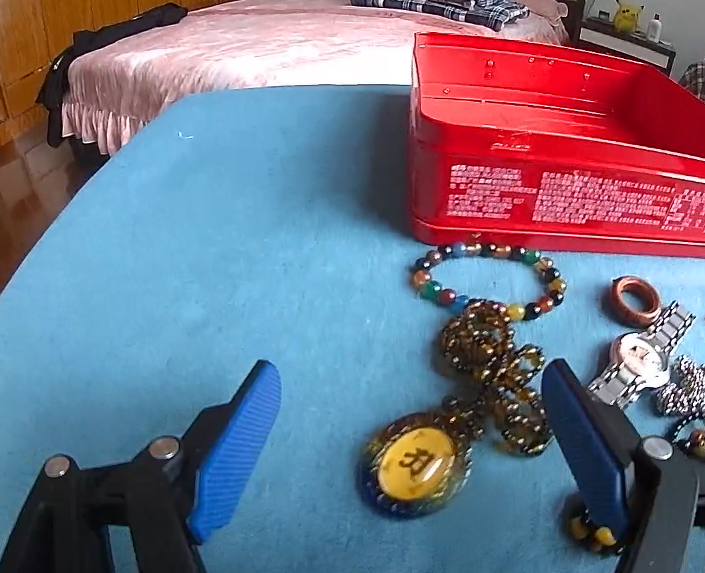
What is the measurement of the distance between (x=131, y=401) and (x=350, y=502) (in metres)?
0.097

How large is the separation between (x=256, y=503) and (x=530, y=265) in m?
0.164

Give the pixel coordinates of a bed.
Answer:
(250, 45)

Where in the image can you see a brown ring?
[633,299]

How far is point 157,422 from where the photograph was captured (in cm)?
14.3

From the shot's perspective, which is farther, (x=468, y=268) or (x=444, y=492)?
(x=468, y=268)

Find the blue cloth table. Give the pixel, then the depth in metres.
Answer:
(210, 238), 0.221 metres

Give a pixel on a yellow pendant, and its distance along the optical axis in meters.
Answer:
(415, 465), 0.122 meters

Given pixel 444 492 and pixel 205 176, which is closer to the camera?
pixel 444 492

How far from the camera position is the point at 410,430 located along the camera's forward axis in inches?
5.17

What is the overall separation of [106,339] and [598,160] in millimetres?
247

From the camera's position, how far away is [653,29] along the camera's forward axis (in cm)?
123.3

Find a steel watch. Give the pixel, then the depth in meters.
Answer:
(638, 359), 0.139 meters

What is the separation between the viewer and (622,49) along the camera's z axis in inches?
53.06

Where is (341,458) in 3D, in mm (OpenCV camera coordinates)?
(-5, 59, 132)

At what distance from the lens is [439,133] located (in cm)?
16.5

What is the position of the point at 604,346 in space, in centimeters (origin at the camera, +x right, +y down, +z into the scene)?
(10.9, 2.8, 15.5)

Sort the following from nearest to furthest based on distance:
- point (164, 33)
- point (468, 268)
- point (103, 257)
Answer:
1. point (468, 268)
2. point (103, 257)
3. point (164, 33)

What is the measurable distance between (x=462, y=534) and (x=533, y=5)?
2138mm

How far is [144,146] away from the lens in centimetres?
32.2

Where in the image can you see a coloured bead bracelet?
(487, 282)

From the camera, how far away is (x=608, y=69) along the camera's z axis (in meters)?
0.302

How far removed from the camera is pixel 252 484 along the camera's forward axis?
0.414ft
